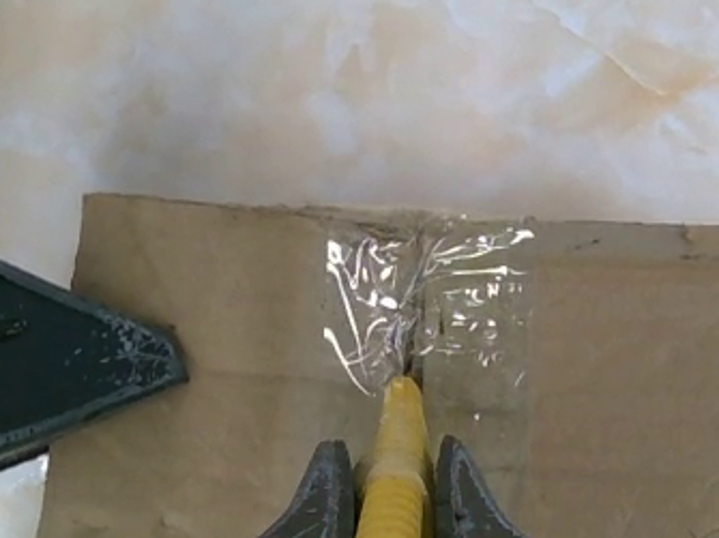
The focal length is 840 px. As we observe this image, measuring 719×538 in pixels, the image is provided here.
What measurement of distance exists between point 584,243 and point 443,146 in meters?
0.123

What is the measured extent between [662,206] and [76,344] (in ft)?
0.669

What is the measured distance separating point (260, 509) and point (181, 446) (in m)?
0.024

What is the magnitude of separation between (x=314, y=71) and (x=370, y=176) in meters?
0.046

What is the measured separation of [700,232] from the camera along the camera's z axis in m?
0.190

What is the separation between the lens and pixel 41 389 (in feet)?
0.576

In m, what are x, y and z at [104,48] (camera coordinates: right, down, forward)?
(-0.095, -0.082, 0.332)

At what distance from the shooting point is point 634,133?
0.301 metres

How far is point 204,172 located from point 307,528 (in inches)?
9.06

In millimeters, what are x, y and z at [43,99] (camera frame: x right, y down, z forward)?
(-117, -62, 330)

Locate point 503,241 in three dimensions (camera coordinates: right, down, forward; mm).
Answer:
(34, -6, 195)

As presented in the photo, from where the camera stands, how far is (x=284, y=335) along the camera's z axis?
0.197m

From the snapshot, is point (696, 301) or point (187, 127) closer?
point (696, 301)

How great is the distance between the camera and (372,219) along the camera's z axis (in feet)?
0.657

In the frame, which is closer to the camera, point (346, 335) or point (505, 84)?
point (346, 335)

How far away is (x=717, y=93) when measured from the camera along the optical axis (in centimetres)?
30.1

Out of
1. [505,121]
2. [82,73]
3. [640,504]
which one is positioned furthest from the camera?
[82,73]

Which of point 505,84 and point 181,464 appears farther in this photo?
point 505,84

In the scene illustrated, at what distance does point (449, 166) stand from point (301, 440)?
14.5 centimetres

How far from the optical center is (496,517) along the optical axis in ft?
0.344

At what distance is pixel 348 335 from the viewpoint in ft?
0.640

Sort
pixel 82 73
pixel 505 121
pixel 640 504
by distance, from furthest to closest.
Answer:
pixel 82 73, pixel 505 121, pixel 640 504

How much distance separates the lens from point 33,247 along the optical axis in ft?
1.041
